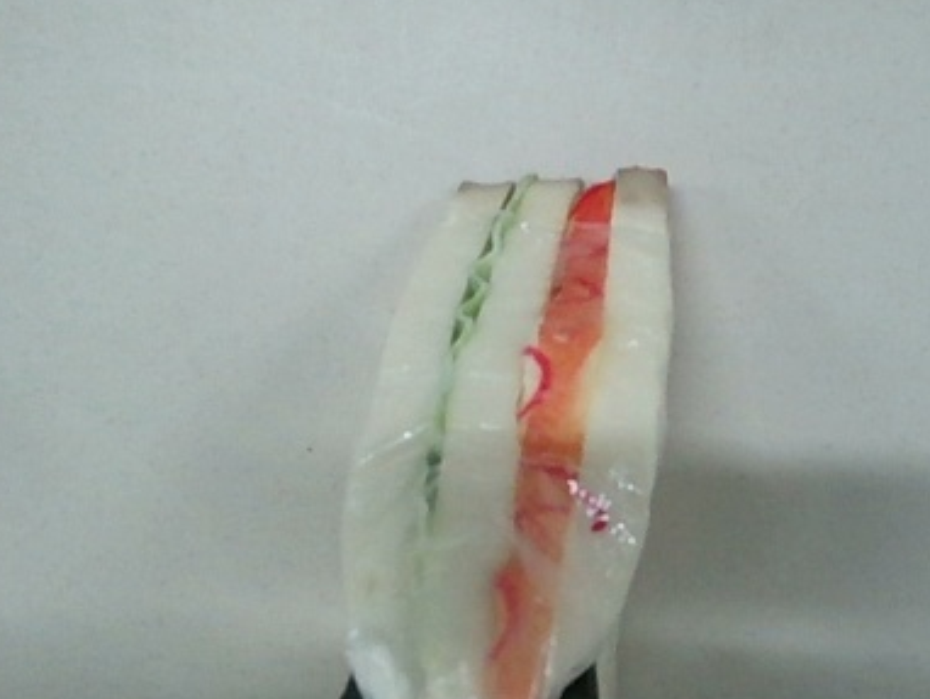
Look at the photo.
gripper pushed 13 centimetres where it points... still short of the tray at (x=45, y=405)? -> No
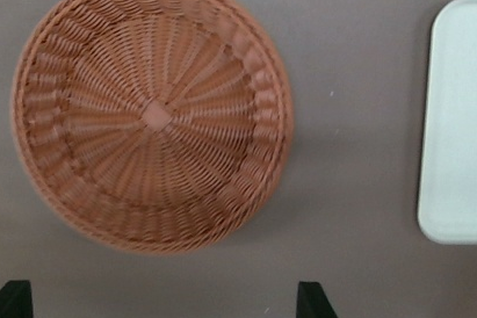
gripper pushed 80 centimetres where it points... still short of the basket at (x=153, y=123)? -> No
